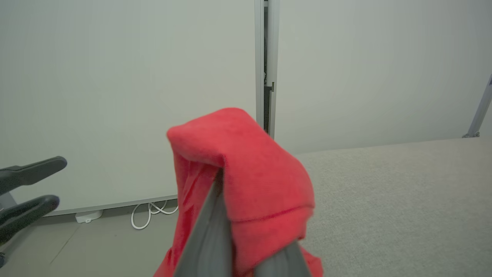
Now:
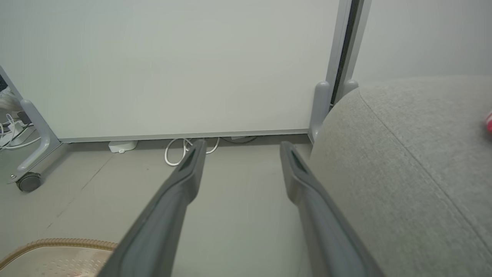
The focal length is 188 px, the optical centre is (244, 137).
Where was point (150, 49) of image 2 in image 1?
[123, 136]
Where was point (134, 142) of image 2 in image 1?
[100, 211]
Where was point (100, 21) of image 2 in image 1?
[83, 119]
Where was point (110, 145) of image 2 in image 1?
[77, 216]
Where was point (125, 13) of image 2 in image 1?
[104, 114]
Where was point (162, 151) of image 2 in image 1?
[128, 216]
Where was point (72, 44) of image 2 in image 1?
[55, 136]
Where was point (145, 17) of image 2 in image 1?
[120, 116]
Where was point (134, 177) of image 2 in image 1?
[103, 244]
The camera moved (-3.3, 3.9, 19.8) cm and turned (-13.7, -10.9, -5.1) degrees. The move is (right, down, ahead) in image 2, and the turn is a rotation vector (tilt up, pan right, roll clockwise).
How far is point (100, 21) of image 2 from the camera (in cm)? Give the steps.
Same point in image 1: (83, 119)
Lens distortion: too large to triangulate
Depth ≈ 44.9 cm
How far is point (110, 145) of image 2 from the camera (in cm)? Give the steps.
Same point in image 1: (77, 216)
Lens distortion: too large to triangulate
Depth ≈ 70.7 cm
